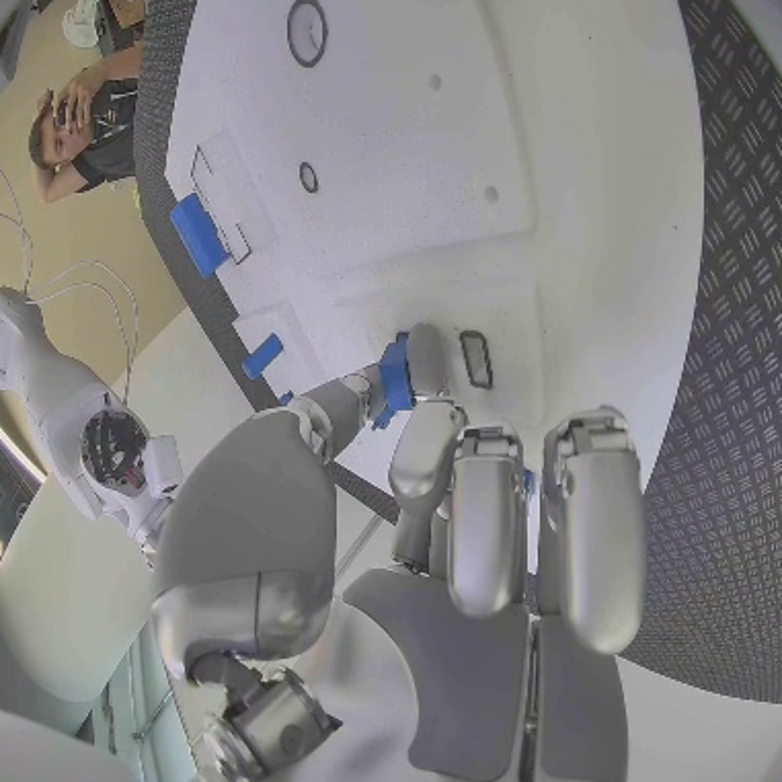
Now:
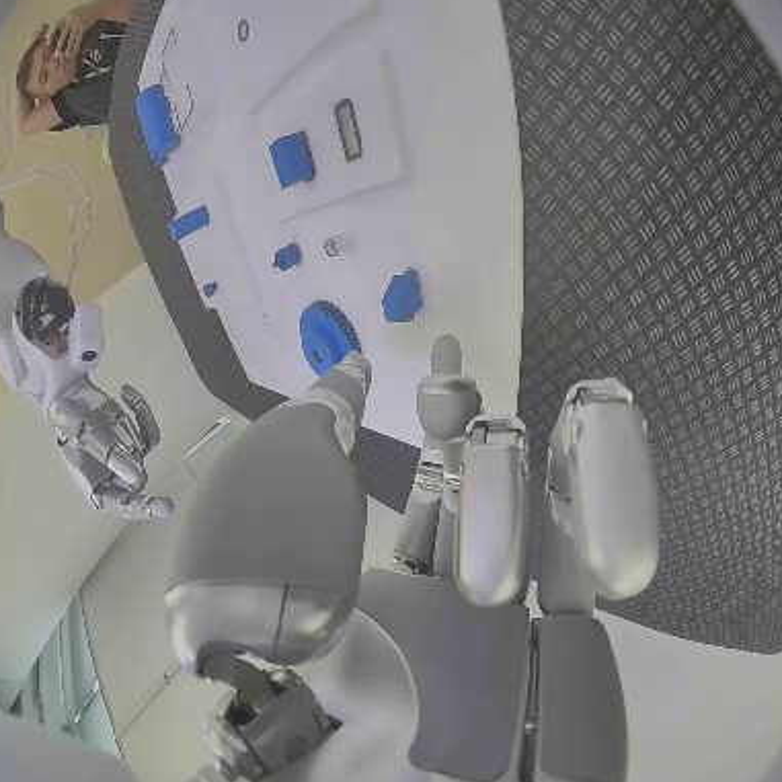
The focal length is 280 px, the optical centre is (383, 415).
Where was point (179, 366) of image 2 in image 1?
[236, 397]
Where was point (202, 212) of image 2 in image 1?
[273, 341]
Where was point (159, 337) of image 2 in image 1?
[213, 372]
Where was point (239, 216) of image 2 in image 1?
[318, 352]
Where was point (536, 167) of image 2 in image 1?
[672, 435]
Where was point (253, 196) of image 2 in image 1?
[338, 347]
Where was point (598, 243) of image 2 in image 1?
[705, 495]
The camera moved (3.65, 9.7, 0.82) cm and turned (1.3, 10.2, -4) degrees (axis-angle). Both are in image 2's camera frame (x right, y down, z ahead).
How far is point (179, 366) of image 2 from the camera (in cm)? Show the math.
In image 1: (236, 397)
Lens distortion: too large to triangulate
Depth ≈ 126.9 cm
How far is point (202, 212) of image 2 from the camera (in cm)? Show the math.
In image 1: (273, 341)
Lens distortion: too large to triangulate
Depth ≈ 19.9 cm
